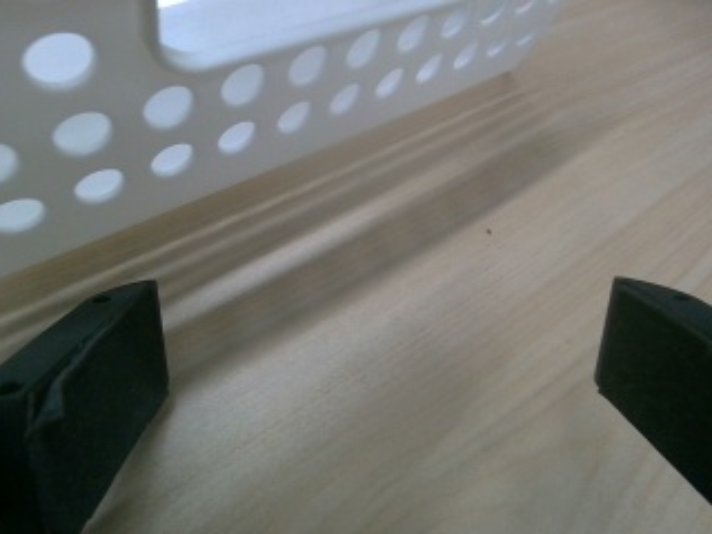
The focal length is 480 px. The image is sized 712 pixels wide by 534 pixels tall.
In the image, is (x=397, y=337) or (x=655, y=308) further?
(x=397, y=337)

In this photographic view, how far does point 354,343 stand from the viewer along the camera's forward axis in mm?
117

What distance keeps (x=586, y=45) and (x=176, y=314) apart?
19.8 centimetres

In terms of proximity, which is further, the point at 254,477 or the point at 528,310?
the point at 528,310

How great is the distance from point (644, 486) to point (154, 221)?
0.448 ft

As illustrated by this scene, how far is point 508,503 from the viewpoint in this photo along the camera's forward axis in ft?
0.360

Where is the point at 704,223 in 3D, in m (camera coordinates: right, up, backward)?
(0.121, 0.015, -0.173)

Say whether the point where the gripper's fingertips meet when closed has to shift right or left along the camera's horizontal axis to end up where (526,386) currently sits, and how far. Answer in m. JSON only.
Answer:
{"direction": "right", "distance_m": 0.039}

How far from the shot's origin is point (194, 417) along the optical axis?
10.0 cm

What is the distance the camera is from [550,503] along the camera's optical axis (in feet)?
0.368

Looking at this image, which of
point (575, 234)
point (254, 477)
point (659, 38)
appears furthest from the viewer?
point (659, 38)

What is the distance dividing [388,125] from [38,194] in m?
0.101

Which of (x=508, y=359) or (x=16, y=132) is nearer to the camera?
(x=16, y=132)

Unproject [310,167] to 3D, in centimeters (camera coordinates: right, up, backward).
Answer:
(-1.3, 2.8, -13.7)

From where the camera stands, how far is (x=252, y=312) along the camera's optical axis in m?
0.113

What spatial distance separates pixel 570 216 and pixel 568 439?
0.070 metres

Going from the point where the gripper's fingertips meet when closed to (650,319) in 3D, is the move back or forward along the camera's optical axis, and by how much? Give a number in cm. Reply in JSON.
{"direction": "back", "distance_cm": 3.2}

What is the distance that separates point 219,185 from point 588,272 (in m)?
0.110

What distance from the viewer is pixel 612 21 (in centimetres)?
22.0

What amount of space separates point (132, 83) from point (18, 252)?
4.6cm

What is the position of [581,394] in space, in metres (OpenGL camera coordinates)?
(0.059, -0.033, -0.128)

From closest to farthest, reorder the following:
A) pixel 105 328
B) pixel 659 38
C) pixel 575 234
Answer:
pixel 105 328
pixel 575 234
pixel 659 38

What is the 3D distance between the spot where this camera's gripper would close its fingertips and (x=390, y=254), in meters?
0.021

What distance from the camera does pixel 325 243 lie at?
0.419 ft

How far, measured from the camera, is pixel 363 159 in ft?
0.473

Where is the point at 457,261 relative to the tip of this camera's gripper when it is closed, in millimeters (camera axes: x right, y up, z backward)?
(24, 9, -23)

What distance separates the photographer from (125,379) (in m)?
0.074
